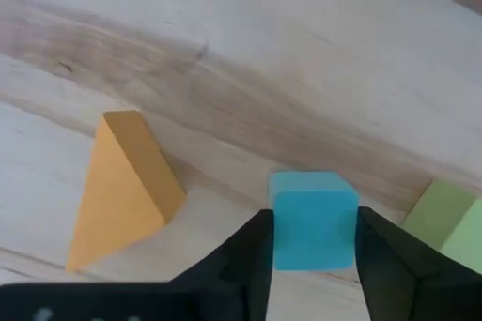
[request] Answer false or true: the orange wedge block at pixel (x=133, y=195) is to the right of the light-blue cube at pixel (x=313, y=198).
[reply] false
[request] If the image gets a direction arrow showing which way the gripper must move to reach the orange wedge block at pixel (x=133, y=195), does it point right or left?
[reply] left
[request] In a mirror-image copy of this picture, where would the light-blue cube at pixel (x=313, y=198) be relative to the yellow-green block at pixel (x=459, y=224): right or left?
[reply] right
